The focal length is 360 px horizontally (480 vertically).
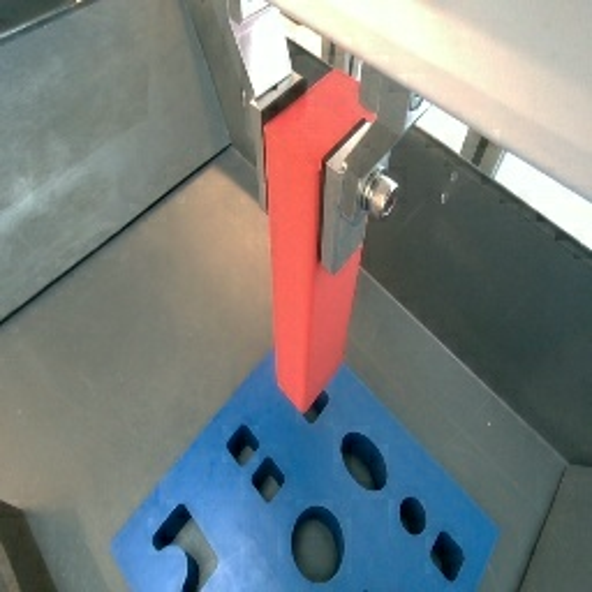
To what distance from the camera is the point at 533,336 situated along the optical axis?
1.161 feet

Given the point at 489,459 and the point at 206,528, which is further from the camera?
the point at 489,459

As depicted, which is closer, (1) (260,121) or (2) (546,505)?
(1) (260,121)

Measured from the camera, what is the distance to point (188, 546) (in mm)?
326

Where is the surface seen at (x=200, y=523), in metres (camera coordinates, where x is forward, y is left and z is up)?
(0.297, 0.074, -0.142)

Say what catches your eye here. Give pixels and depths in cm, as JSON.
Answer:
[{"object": "grip", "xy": [308, 160], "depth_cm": 12.0}]

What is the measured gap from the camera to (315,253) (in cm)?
14.5

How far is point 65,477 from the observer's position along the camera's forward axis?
357 millimetres

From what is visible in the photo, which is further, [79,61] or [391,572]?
[79,61]

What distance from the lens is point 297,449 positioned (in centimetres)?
32.5

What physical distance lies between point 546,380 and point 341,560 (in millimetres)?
247

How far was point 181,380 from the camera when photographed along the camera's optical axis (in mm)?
405

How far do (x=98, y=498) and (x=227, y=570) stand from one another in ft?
0.50

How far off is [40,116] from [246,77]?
398 millimetres

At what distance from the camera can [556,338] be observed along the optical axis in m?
0.34

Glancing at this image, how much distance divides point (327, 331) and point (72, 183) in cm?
40.1

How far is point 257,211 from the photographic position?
519 millimetres

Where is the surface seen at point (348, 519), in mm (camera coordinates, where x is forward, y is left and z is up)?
(301, -49, -141)
